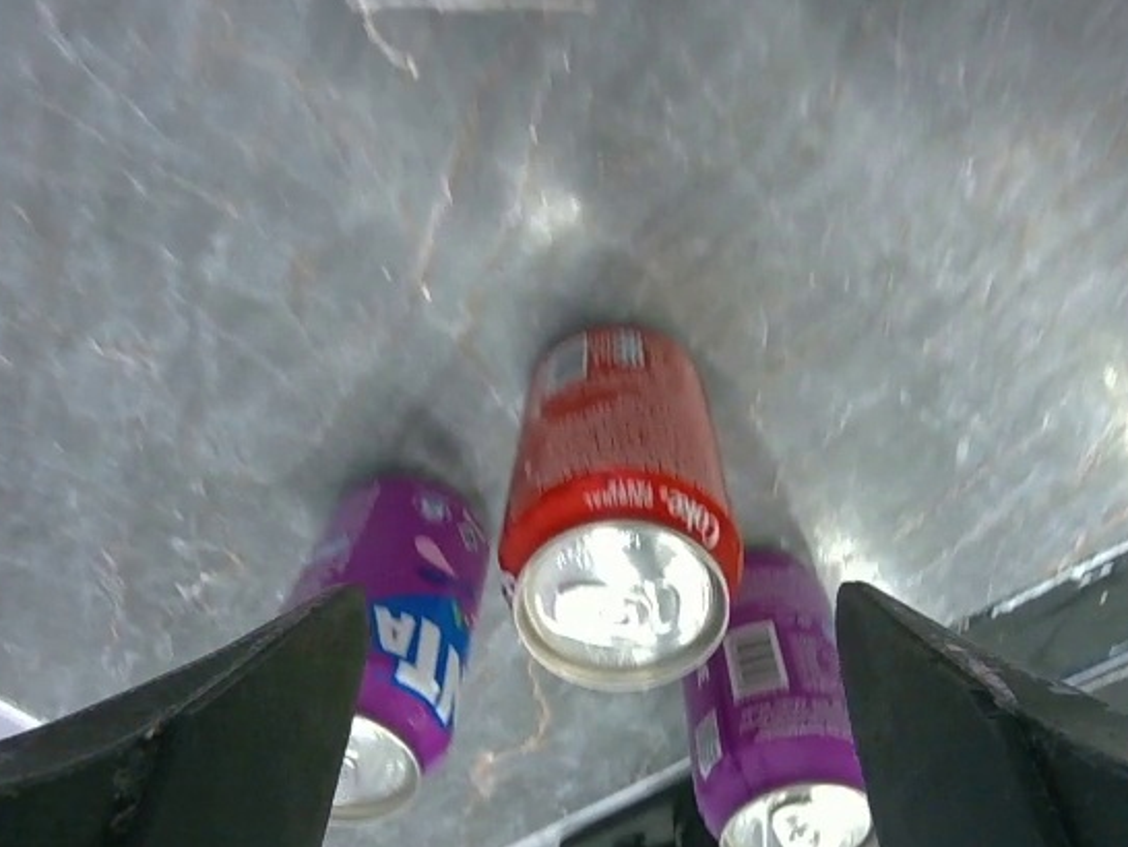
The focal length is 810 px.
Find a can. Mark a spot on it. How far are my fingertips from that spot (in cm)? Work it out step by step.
Where the fingertips would meet: pixel (596, 590), depth: about 14.9 cm
Can: pixel (622, 550), depth: about 19.1 cm
Forward = object depth - fingertip depth = 19.1 - 14.9 = 4.2 cm
Right of the fingertips: about 0.5 cm
Down from the fingertips: about -0.4 cm
Straight-line distance = sqrt(forward^2 + right^2 + down^2) = sqrt(4.2^2 + 0.5^2 + (-0.4)^2) = 4.2 cm
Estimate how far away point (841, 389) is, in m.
0.294
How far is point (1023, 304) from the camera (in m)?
0.276
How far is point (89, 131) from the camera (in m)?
0.241
